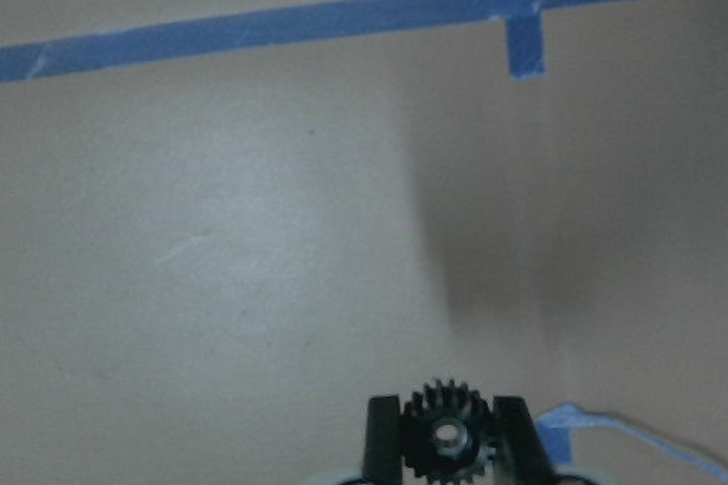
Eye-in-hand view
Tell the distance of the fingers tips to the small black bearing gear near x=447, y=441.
1.6 centimeters

